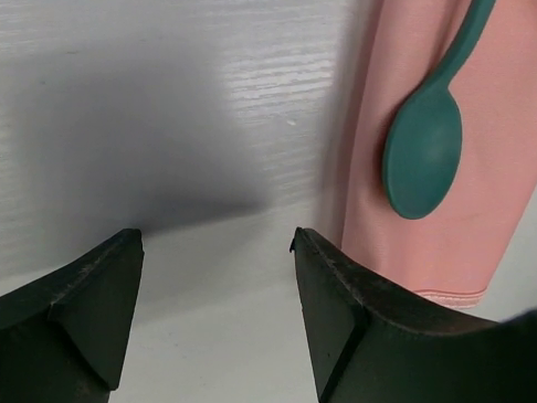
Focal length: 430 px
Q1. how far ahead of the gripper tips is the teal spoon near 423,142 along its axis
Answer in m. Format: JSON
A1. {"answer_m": 0.020}

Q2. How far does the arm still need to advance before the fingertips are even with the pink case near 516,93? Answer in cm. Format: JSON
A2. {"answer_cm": 4.4}

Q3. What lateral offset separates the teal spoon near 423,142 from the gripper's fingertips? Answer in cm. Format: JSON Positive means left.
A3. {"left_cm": -6.9}

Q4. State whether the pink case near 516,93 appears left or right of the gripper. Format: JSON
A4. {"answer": "right"}

